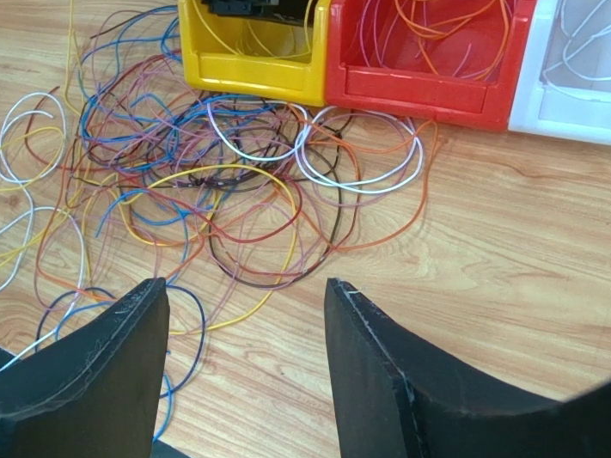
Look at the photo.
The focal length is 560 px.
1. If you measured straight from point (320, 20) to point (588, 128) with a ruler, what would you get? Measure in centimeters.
Approx. 17.5 cm
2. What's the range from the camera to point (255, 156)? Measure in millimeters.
Approx. 426 mm
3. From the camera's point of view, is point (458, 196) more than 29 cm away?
Yes
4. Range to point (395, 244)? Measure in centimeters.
Approx. 37.4 cm
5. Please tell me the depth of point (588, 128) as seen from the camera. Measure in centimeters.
Approx. 33.4 cm
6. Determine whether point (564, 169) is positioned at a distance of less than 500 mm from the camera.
Yes
